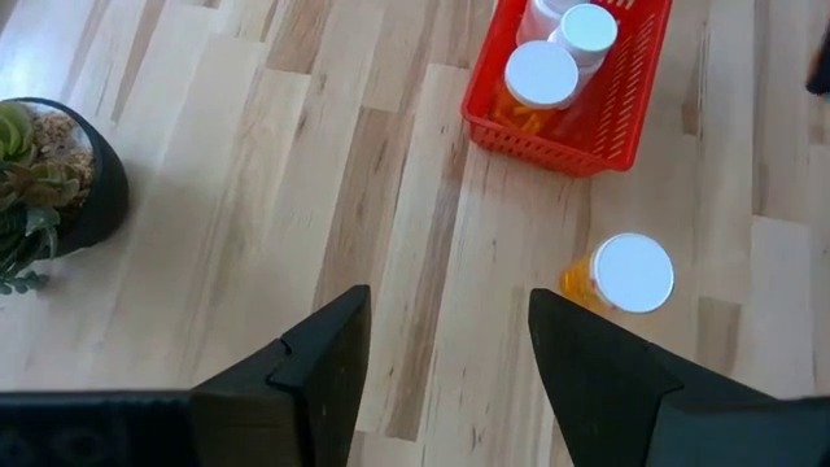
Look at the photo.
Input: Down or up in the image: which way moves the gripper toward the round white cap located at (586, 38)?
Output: up
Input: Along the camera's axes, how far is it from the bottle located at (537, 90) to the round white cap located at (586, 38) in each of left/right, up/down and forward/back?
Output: 3.2 cm right, 3.4 cm up and 0.5 cm forward
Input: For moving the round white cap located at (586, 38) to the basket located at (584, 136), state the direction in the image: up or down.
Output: down
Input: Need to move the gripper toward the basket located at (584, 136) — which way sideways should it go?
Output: right
